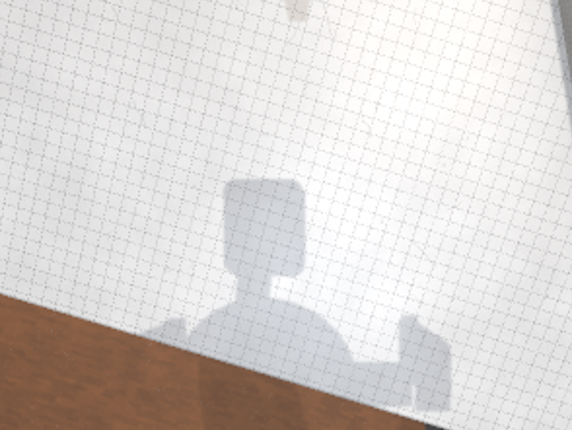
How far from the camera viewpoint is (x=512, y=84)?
424 mm

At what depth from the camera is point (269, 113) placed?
1.447ft

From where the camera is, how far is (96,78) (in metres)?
0.449

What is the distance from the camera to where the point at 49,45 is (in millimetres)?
450

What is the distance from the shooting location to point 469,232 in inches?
17.20

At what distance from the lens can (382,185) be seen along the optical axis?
43.9 centimetres

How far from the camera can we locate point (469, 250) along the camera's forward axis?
43.8 cm

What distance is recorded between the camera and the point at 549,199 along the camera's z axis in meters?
0.429

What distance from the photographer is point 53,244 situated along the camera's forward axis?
465mm

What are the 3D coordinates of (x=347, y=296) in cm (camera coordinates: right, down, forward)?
(3.7, 5.0, 45.0)
